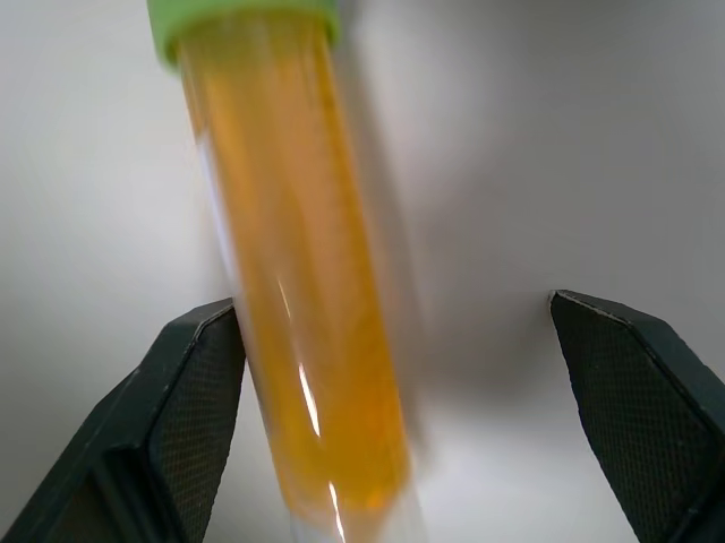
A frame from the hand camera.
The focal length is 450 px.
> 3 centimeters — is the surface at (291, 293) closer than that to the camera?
No
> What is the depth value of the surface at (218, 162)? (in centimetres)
7.6 centimeters from the camera.
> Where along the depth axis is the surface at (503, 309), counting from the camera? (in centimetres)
Around 10.9 centimeters.
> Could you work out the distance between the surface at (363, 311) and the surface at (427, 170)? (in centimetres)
Looks like 4.1 centimeters.
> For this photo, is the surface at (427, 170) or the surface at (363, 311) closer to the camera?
I'd say the surface at (363, 311).
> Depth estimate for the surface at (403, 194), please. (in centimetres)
Close to 10.6 centimeters.
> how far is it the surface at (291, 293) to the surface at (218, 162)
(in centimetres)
It comes to 2.6 centimeters.
